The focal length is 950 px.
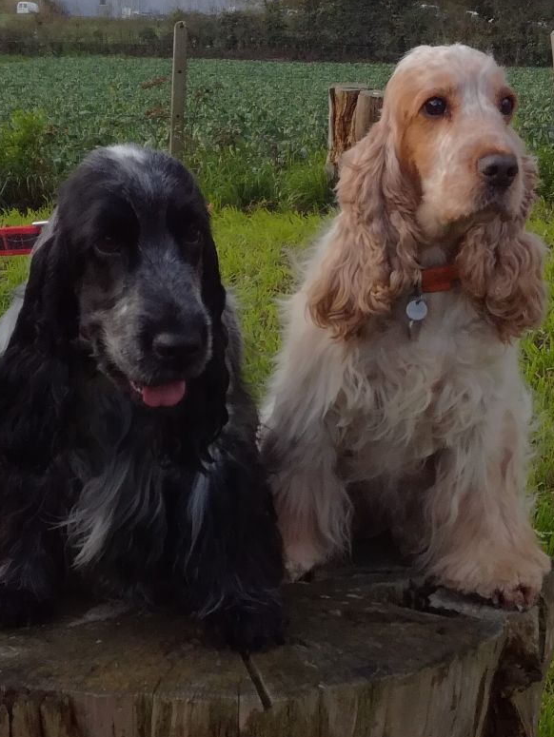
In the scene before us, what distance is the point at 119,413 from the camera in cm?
225

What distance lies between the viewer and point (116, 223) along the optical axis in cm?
199

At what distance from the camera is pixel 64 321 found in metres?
2.13

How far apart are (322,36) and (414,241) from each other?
1216 inches

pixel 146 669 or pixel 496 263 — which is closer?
pixel 146 669

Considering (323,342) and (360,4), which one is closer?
(323,342)

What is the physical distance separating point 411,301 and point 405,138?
43 centimetres

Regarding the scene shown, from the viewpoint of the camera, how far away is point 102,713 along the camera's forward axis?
190cm

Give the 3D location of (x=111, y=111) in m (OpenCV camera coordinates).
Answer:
(-2.42, -3.76, 13.90)

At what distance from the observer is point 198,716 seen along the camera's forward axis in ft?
6.24

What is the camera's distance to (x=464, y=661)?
7.03 ft

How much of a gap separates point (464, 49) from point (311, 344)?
2.91ft

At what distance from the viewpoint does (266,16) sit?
35.5m

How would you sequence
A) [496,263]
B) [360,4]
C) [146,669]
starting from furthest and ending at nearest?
1. [360,4]
2. [496,263]
3. [146,669]

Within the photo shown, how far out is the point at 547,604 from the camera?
2.59 m

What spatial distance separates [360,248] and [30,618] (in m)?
1.25

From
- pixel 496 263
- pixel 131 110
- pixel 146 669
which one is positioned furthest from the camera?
pixel 131 110

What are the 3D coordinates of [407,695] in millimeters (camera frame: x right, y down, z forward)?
(283, 708, 2046)

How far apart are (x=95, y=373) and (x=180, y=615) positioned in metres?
0.62

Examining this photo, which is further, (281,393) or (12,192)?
(12,192)

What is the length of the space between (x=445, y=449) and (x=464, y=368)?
0.91 ft

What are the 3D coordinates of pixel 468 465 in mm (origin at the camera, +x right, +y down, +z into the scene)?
(538, 272, 2651)

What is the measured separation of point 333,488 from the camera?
9.00ft
